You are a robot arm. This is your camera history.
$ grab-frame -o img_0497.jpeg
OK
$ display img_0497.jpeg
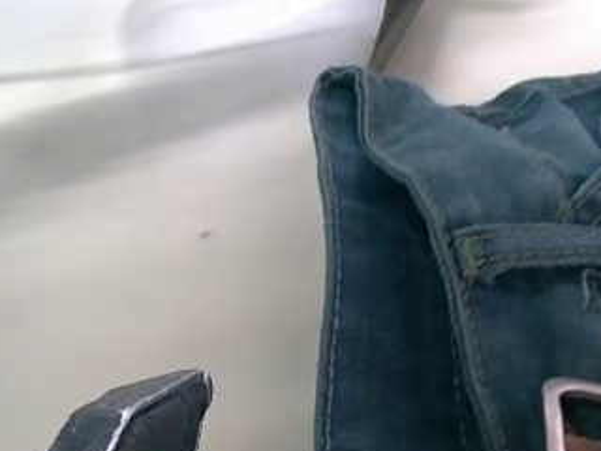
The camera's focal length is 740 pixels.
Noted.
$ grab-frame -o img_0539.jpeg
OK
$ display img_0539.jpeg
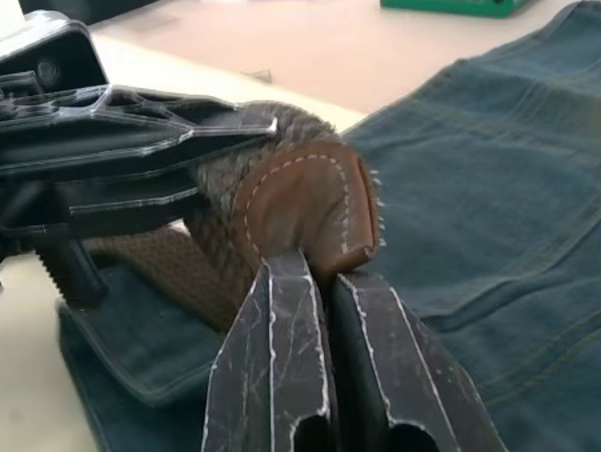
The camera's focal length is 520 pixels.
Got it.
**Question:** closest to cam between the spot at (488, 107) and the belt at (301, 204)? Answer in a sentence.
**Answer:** The belt at (301, 204) is in front.

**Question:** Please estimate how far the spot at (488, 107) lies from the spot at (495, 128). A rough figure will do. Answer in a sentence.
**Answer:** The distance is about 3 cm.

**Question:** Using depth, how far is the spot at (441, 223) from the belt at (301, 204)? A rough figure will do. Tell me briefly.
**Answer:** Somewhere around 16 cm.

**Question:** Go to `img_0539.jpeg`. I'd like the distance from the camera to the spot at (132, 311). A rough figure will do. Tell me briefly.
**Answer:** 21 cm from the camera.

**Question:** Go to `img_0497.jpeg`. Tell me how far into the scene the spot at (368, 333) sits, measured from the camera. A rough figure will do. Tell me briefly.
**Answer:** About 19 cm.

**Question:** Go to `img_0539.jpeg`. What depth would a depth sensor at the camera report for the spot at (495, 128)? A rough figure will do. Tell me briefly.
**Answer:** Close to 31 cm.

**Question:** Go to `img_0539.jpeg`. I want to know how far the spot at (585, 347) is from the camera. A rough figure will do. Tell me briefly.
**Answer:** About 18 cm.

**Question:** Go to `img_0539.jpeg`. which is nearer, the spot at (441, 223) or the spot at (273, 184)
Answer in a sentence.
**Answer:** The nearer one is the spot at (273, 184).

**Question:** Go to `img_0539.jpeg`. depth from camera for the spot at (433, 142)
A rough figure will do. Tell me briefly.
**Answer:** Looks like 31 cm.

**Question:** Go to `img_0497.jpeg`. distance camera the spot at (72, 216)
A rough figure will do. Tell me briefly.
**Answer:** Estimated at 28 cm.

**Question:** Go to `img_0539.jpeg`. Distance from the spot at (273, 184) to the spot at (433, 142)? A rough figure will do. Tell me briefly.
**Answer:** 22 cm or so.

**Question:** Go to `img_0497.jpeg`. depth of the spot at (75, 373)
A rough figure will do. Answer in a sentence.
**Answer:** It's about 22 cm away.

